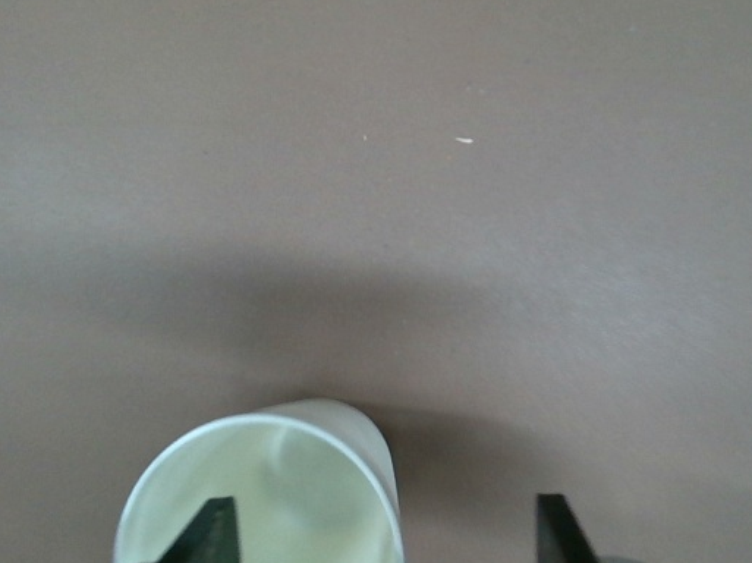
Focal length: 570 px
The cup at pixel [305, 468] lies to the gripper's left.
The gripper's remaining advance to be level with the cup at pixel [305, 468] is 62 millimetres.
